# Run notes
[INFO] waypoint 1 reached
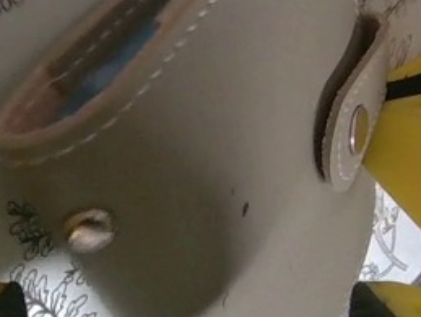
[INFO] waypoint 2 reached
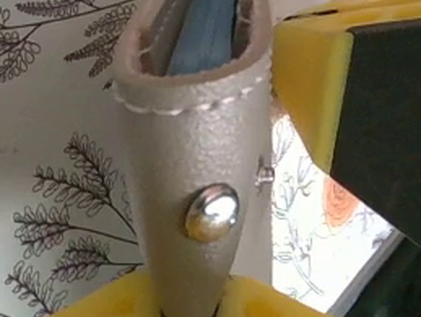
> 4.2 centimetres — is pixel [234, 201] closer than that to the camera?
nope
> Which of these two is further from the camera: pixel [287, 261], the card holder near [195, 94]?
pixel [287, 261]
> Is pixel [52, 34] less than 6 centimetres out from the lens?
nope
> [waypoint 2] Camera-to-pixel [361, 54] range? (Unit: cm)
13.2 centimetres
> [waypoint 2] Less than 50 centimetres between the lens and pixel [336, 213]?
yep
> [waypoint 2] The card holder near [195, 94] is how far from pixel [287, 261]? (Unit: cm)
18.3 centimetres
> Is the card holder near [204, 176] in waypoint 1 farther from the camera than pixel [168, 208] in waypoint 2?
yep
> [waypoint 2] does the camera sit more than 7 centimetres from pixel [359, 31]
yep
